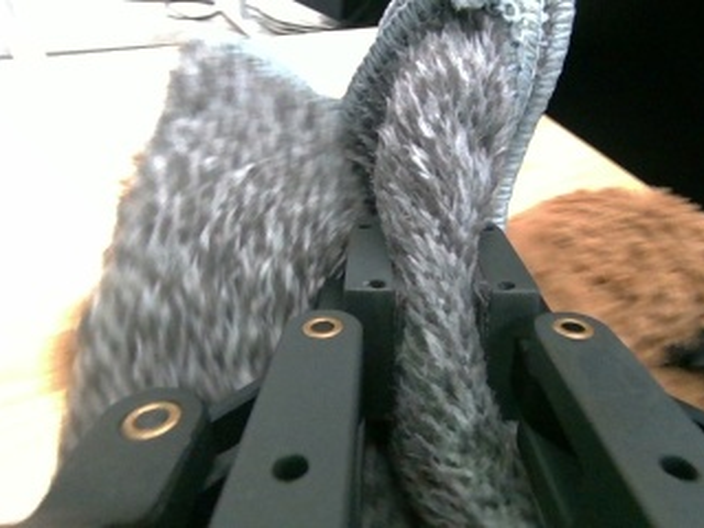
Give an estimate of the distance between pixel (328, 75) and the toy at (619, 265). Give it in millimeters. That's roughly 353 mm.
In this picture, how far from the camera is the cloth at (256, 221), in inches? About 4.4 in.
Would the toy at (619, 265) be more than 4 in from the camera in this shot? Yes.
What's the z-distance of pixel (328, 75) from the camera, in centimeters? I'd say 45.4 cm.
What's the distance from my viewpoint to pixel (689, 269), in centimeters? 17.5 cm.
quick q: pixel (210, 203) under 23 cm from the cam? Yes.
